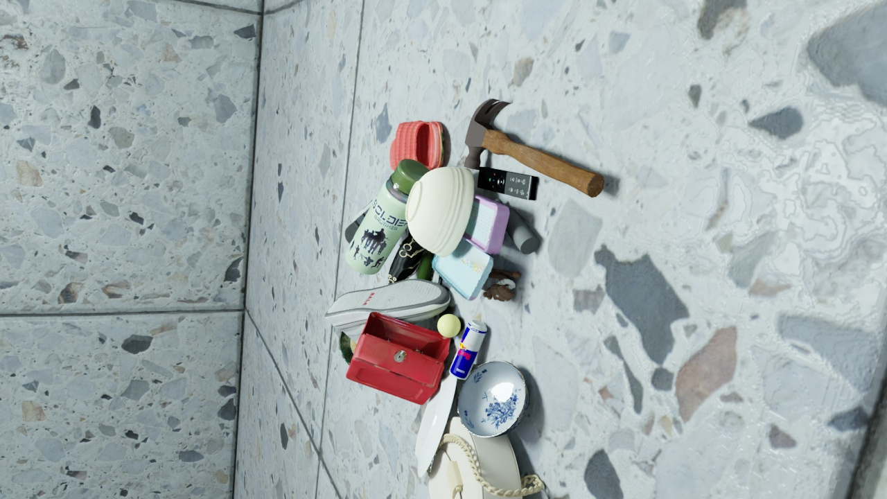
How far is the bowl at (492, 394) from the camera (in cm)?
92.2
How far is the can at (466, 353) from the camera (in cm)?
102.1
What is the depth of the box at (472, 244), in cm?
99.3
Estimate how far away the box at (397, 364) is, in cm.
111.7
